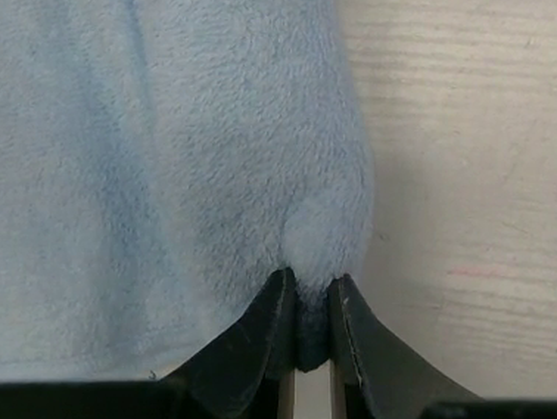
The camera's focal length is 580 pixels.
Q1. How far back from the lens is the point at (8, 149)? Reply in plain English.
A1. The point at (8, 149) appears at a camera distance of 177 mm.

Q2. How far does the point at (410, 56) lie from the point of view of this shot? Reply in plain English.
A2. The point at (410, 56) appears at a camera distance of 158 mm.

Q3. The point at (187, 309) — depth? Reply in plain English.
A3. The distance from the camera to the point at (187, 309) is 169 mm.

